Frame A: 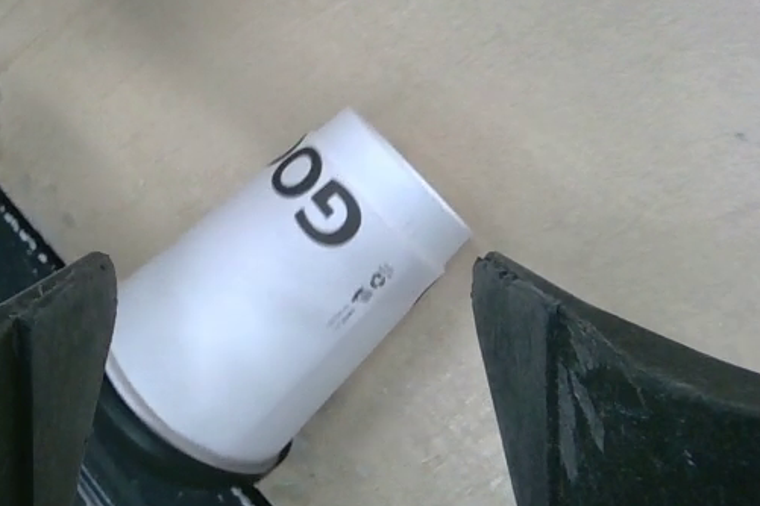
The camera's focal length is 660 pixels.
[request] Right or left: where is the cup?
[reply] left
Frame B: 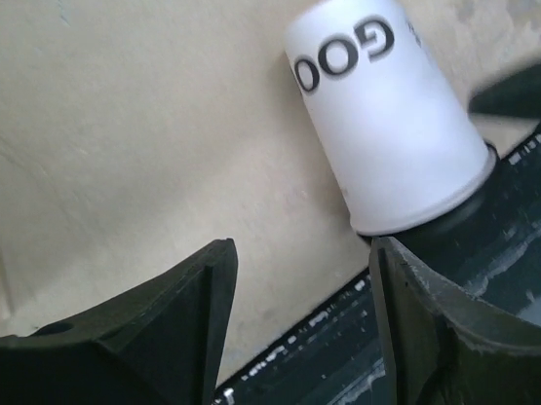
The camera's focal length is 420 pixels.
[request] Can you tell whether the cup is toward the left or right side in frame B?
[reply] right
